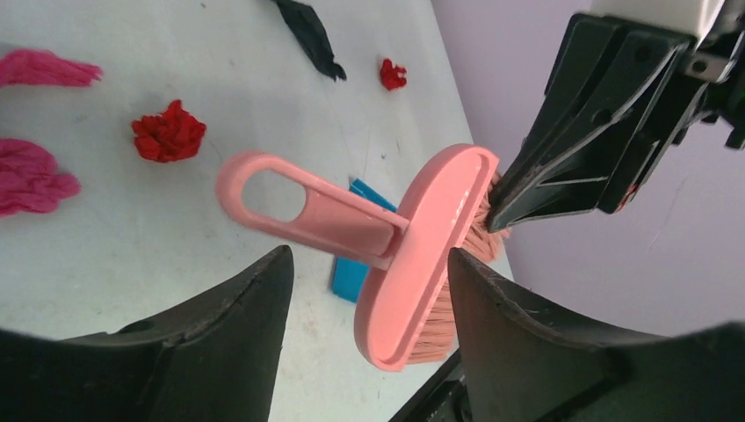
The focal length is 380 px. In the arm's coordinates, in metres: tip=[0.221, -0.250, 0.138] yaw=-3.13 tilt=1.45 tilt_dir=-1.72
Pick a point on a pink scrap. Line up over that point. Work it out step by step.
Pink scrap: pixel (34, 188)
Going straight down, the gripper lands at: (364, 259)
Offset right in the image: about -0.089 m
Offset up in the image: about 0.034 m
Image right, in the arm's axes = (cos(yaw), sin(yaw)) = (cos(-3.13), sin(-3.13)) = (-1.000, -0.012)
Image up, in the arm's axes = (-sin(yaw), cos(yaw)) = (0.012, -1.000)
Move = offset right * image right + offset up * image up = -0.089 * (-1.000, -0.012) + 0.034 * (0.012, -1.000) = (0.089, -0.033) m
Target = tip + move = (0.221, -0.250) + (0.089, -0.033) = (0.310, -0.283) m
Length of the move = sqrt(0.089^2 + (-0.033)^2) = 0.095 m
Lined up before the move (within 0.02 m)? 0.095 >= 0.02, so no
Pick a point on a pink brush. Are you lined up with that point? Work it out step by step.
Pink brush: pixel (401, 241)
Going straight down, the gripper lands at: (364, 259)
Offset right in the image: about 0.016 m
Offset up in the image: about 0.012 m
Image right, in the arm's axes = (cos(yaw), sin(yaw)) = (cos(-3.13), sin(-3.13)) = (-1.000, -0.012)
Image up, in the arm's axes = (-sin(yaw), cos(yaw)) = (0.012, -1.000)
Move = offset right * image right + offset up * image up = 0.016 * (-1.000, -0.012) + 0.012 * (0.012, -1.000) = (-0.016, -0.012) m
Target = tip + move = (0.221, -0.250) + (-0.016, -0.012) = (0.205, -0.262) m
Length of the move = sqrt((-0.016)^2 + (-0.012)^2) = 0.02000 m
Lined up (within 0.02 m)? 0.02000 >= 0.02, so no
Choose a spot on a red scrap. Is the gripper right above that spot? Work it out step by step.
Red scrap: pixel (169, 132)
Going straight down, the gripper lands at: (364, 259)
Offset right in the image: about -0.049 m
Offset up in the image: about 0.085 m
Image right, in the arm's axes = (cos(yaw), sin(yaw)) = (cos(-3.13), sin(-3.13)) = (-1.000, -0.012)
Image up, in the arm's axes = (-sin(yaw), cos(yaw)) = (0.012, -1.000)
Move = offset right * image right + offset up * image up = -0.049 * (-1.000, -0.012) + 0.085 * (0.012, -1.000) = (0.050, -0.084) m
Target = tip + move = (0.221, -0.250) + (0.050, -0.084) = (0.271, -0.334) m
Length of the move = sqrt(0.050^2 + (-0.084)^2) = 0.098 m
Lined up (within 0.02 m)? 0.098 >= 0.02, so no
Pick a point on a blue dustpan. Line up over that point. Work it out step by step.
Blue dustpan: pixel (350, 272)
Going straight down, the gripper lands at: (364, 259)
Offset right in the image: about 0.135 m, after correcting for the viewing angle (in raw pixels, the point is left of the landing spot)
Offset up in the image: about 0.057 m, after correcting for the viewing angle (in raw pixels, the point is below the landing spot)
Image right, in the arm's axes = (cos(yaw), sin(yaw)) = (cos(-3.13), sin(-3.13)) = (-1.000, -0.012)
Image up, in the arm's axes = (-sin(yaw), cos(yaw)) = (0.012, -1.000)
Move = offset right * image right + offset up * image up = 0.135 * (-1.000, -0.012) + 0.057 * (0.012, -1.000) = (-0.134, -0.059) m
Target = tip + move = (0.221, -0.250) + (-0.134, -0.059) = (0.087, -0.309) m
Length of the move = sqrt((-0.134)^2 + (-0.059)^2) = 0.146 m
Lined up before the move (within 0.02 m)? 0.146 >= 0.02, so no
